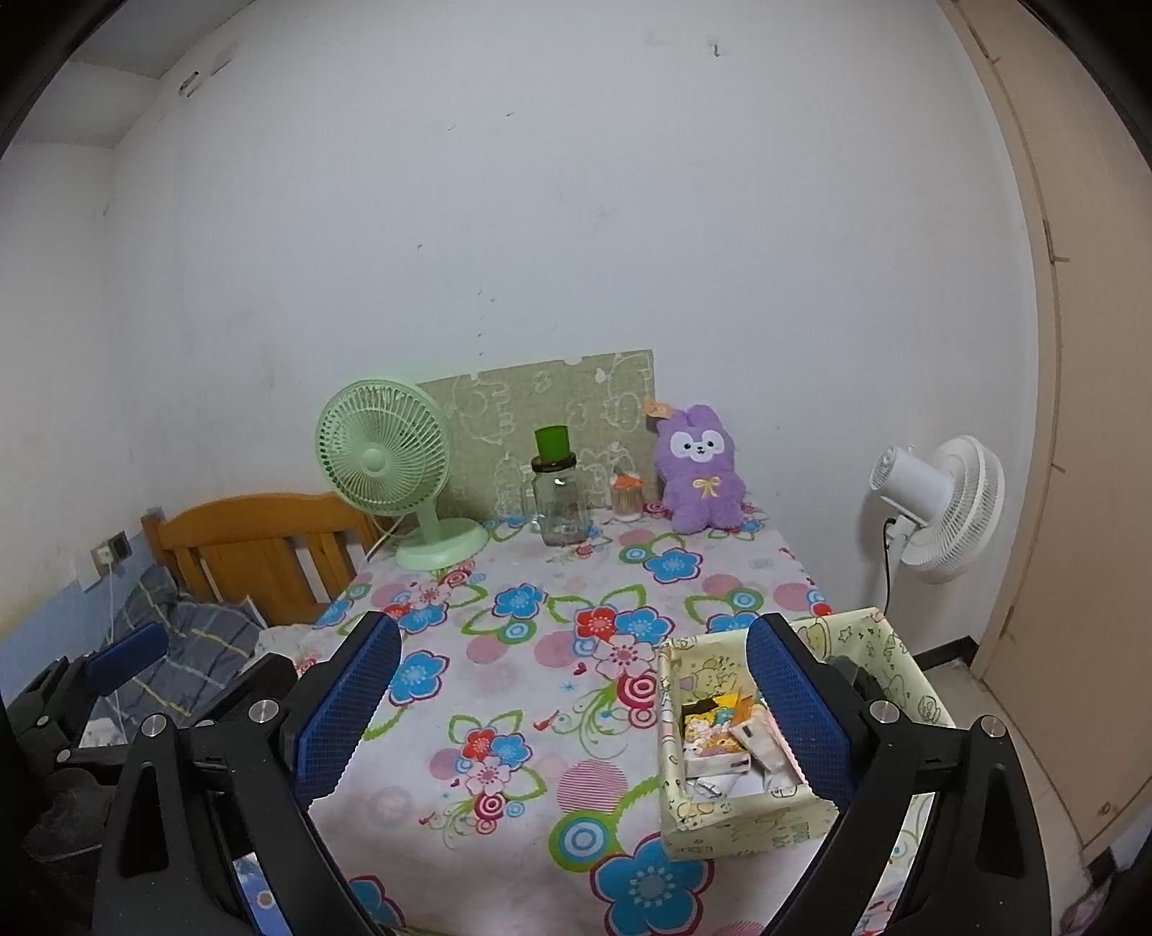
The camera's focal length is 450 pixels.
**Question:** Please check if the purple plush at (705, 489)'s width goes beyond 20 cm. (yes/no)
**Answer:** no

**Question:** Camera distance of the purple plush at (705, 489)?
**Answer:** approx. 67 cm

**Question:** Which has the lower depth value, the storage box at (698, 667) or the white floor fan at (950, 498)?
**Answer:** the storage box

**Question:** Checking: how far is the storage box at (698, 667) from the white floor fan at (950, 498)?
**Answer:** approx. 63 cm

